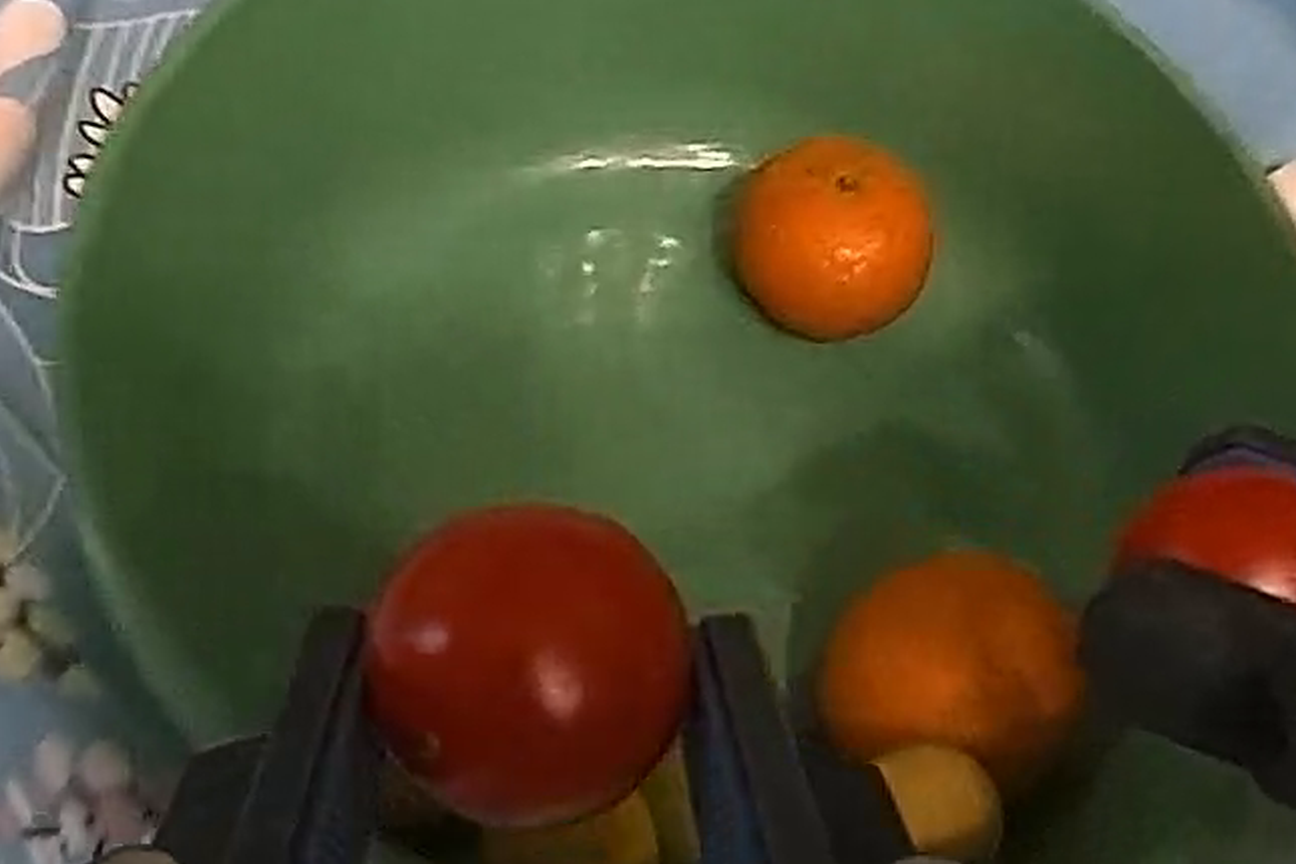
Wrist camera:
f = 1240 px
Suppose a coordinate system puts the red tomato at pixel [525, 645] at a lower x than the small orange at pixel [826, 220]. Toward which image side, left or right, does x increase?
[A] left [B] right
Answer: [B]
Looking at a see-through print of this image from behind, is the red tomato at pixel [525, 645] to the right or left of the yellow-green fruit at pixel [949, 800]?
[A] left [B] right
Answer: [B]
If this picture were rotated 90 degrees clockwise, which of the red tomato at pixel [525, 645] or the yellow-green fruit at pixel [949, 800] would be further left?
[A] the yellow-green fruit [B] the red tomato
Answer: [A]
